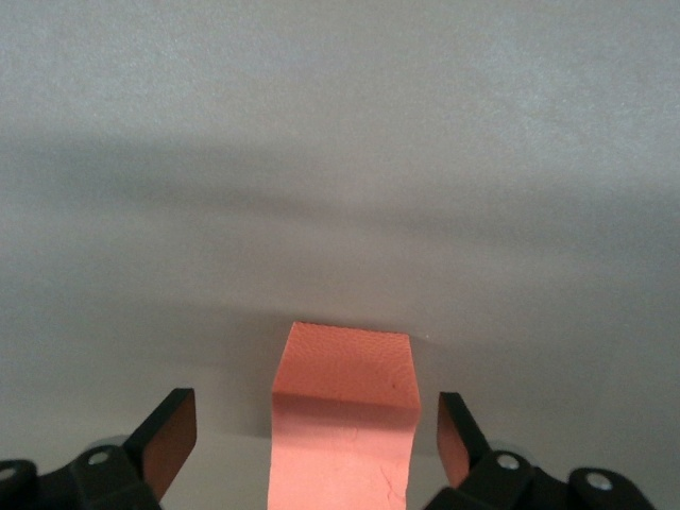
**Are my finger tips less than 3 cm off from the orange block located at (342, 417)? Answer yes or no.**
yes

